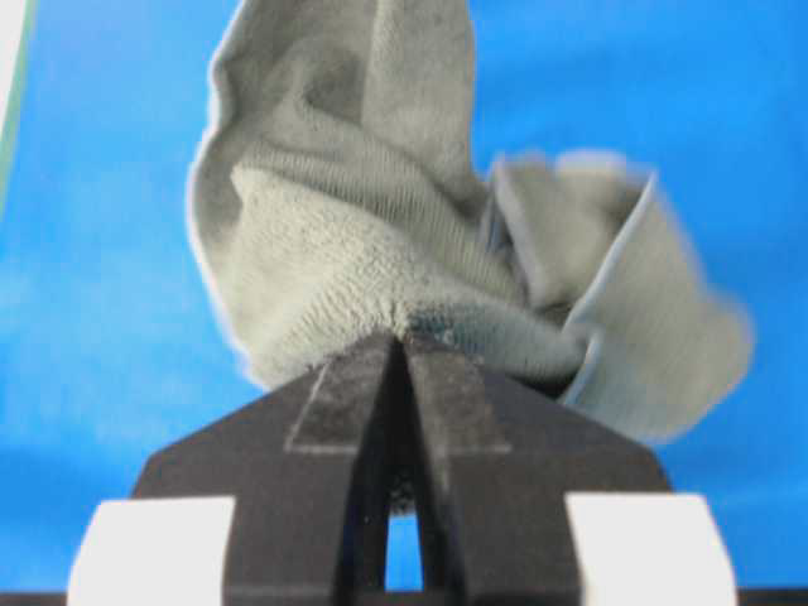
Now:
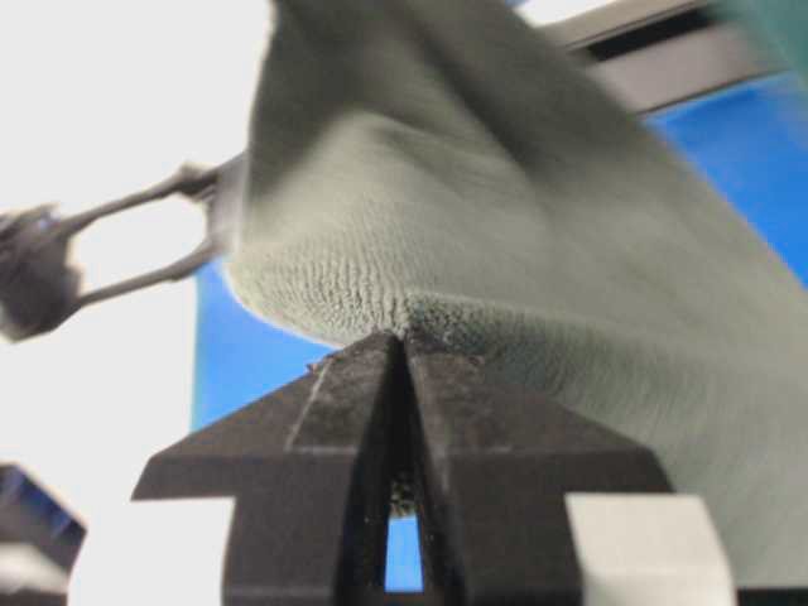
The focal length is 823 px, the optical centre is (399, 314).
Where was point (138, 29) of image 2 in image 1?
out of view
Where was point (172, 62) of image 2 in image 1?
out of view
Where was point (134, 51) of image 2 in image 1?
out of view
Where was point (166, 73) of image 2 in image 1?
out of view
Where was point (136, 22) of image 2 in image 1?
out of view
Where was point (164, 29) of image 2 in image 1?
out of view
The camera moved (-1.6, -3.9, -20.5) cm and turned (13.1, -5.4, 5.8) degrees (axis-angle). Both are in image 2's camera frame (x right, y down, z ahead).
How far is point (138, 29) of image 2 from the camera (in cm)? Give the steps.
Match in image 1: out of view, so can't triangulate
Depth by eye ~ 108.7 cm
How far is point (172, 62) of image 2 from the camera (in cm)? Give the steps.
Match in image 1: out of view, so can't triangulate
Depth by eye ~ 109.0 cm
